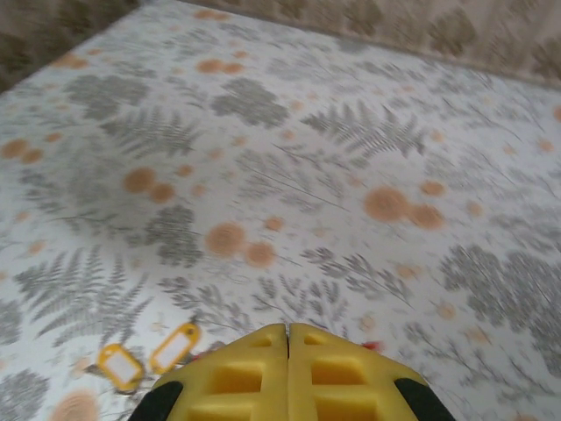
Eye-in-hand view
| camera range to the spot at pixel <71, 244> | 37.3 cm |
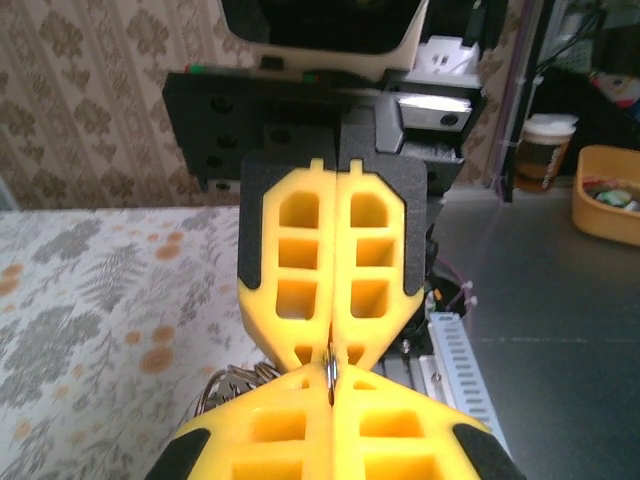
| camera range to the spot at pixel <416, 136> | 13.9 cm |
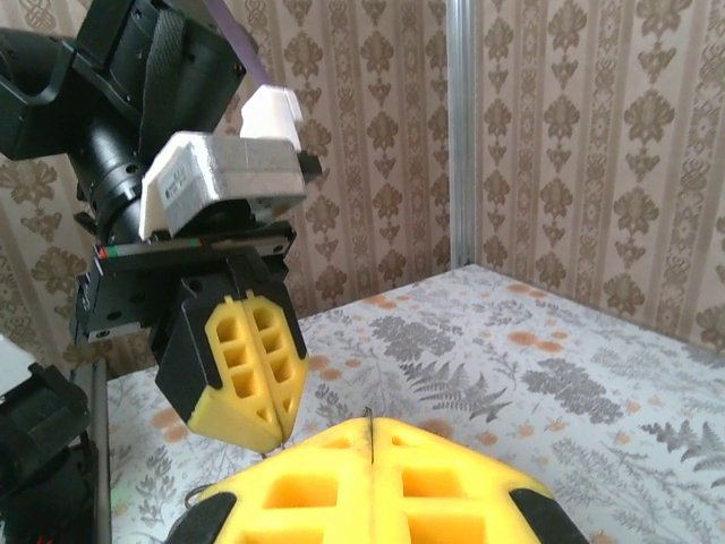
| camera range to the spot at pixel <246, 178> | 14.8 cm |
